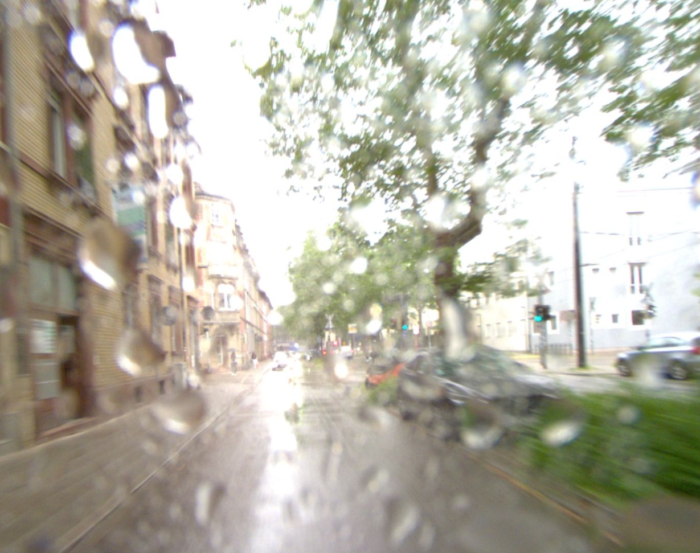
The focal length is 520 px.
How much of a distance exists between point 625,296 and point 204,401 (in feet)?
130

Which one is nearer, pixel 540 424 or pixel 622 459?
pixel 622 459

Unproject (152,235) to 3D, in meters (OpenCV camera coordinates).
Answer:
(-6.81, -1.36, 17.26)

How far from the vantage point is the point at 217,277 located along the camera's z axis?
38025 millimetres

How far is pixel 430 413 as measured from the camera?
8.23 metres

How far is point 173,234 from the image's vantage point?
64.7ft

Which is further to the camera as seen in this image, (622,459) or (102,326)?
(102,326)

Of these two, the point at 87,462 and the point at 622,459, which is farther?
the point at 87,462

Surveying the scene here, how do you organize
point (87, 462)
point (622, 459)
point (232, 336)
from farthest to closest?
point (232, 336) > point (87, 462) > point (622, 459)

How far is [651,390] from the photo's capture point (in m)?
19.4

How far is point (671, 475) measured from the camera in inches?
175

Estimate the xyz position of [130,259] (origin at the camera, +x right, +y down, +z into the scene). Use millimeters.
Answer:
(-5436, -415, 12290)

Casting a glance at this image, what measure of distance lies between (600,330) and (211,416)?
36523 millimetres

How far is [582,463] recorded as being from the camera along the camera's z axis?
16.5ft

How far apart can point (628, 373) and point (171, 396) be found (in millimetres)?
15872

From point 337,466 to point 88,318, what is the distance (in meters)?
6.24

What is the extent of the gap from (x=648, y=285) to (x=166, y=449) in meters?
46.3

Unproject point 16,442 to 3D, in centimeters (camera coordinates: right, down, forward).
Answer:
(-522, 253, 719)

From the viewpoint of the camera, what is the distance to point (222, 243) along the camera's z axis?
131 ft

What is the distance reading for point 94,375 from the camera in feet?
34.4

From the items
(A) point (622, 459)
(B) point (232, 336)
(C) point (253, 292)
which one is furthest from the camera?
(C) point (253, 292)

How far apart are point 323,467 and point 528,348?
156ft

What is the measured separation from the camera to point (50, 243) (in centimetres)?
905
